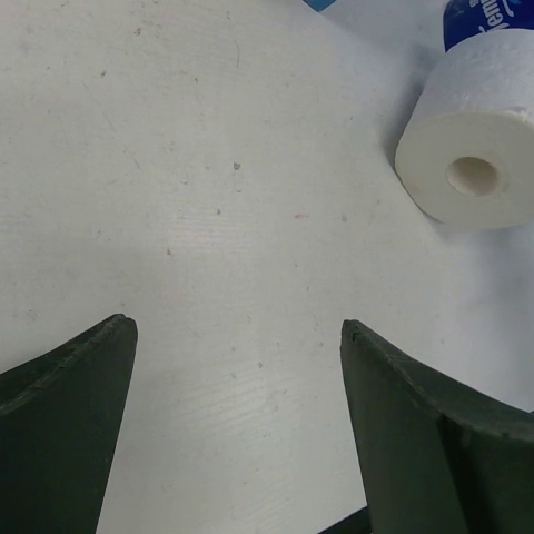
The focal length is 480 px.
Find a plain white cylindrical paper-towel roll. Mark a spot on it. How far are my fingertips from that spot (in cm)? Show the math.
Where the fingertips would meet: pixel (235, 327), depth: about 14.9 cm
Plain white cylindrical paper-towel roll: pixel (482, 150), depth: about 32.5 cm
Forward = object depth - fingertip depth = 32.5 - 14.9 = 17.6 cm
Right of the fingertips: about 16.1 cm
Down from the fingertips: about -10.0 cm
Straight-line distance = sqrt(forward^2 + right^2 + down^2) = sqrt(17.6^2 + 16.1^2 + (-10.0)^2) = 25.9 cm
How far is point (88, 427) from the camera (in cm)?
11.0
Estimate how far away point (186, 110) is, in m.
0.259
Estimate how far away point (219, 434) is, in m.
0.252
